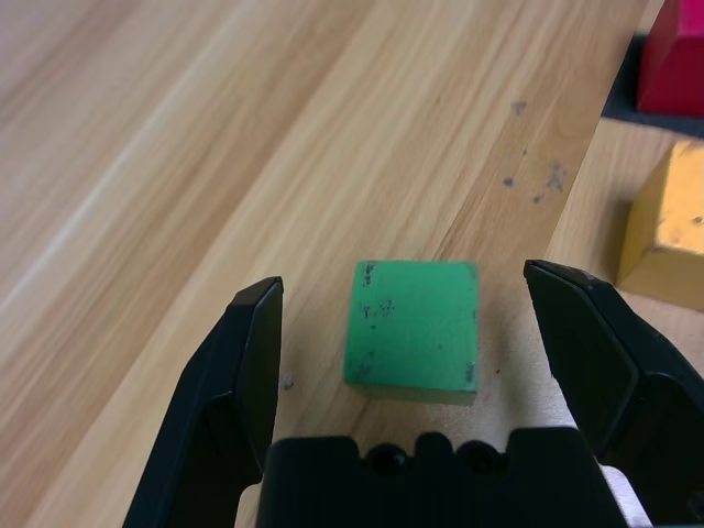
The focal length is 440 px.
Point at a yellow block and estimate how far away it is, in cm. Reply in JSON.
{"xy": [663, 244], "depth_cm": 13.1}
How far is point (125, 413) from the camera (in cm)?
17.1
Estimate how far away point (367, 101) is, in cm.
21.7
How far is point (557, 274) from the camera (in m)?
0.11
